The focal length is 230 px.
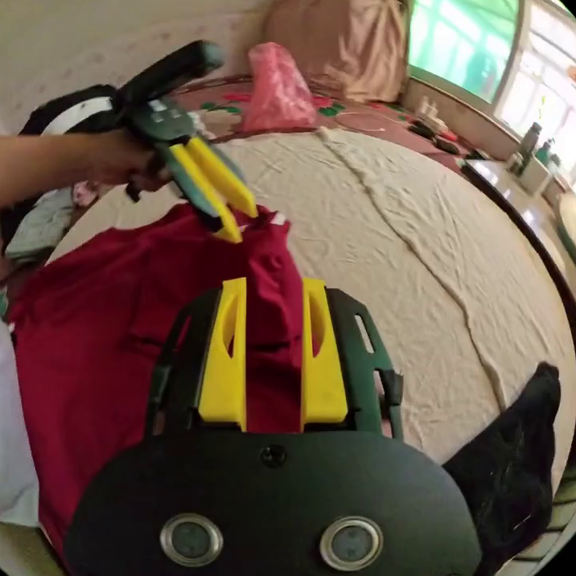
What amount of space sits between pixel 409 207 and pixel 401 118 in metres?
0.98

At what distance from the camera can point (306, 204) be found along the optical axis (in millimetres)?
371

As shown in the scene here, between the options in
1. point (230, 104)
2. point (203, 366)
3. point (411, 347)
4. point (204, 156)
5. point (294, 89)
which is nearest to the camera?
point (203, 366)

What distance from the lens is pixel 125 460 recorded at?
0.124 feet

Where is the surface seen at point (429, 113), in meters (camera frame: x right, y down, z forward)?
(0.744, -0.873, 0.806)

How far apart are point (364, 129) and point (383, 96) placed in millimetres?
690

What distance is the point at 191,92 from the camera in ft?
3.76

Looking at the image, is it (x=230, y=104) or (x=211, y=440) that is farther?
(x=230, y=104)

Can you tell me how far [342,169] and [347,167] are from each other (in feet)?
0.05

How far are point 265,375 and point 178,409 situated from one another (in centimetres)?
17.5

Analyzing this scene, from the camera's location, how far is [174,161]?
14.7 cm

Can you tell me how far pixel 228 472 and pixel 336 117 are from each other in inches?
45.76

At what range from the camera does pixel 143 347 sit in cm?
22.7

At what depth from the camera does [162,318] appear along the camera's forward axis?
23.9 cm

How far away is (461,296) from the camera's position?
11.83 inches

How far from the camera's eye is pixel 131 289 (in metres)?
0.26

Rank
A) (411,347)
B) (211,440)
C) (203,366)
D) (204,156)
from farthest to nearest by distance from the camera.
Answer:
1. (411,347)
2. (204,156)
3. (203,366)
4. (211,440)

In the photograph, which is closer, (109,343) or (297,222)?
(109,343)

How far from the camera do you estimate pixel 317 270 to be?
1.002 ft

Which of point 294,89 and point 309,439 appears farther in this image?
point 294,89

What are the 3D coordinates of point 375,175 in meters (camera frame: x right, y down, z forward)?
(0.193, -0.241, 0.437)

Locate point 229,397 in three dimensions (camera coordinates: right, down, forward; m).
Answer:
(-0.018, 0.034, 0.063)
